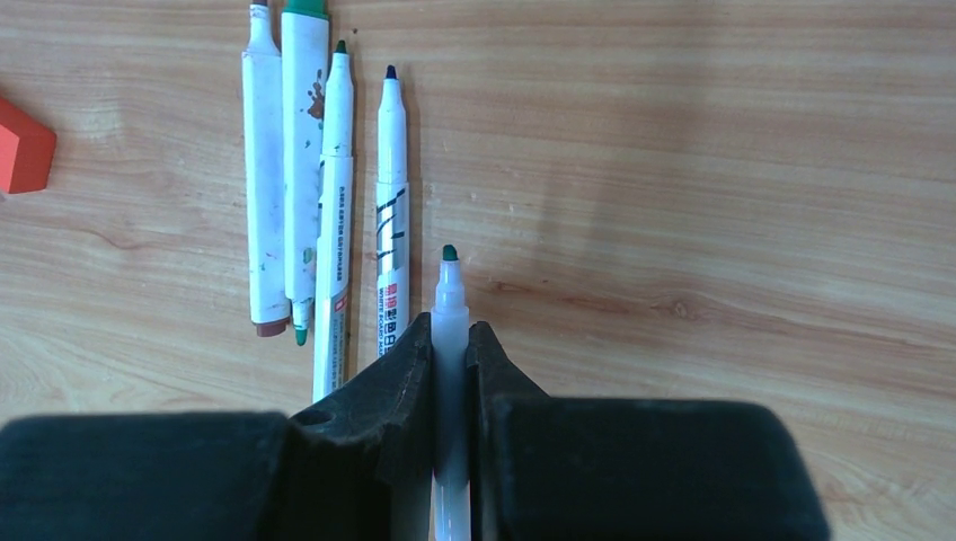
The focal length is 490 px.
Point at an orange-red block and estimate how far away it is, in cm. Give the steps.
Position in the image: (28, 140)
Edge pixels: (28, 115), (28, 191)
Apparent size = 191 − 115 = 76 px
Physical size ≈ 2.7 cm
Distance = focal length × physical size ÷ apparent size = 490 × 2.7 ÷ 76 = 17.4 cm
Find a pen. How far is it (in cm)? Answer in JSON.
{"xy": [392, 140], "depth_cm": 14.0}
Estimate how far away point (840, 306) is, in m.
0.13
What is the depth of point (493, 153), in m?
0.14
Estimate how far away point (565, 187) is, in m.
0.14
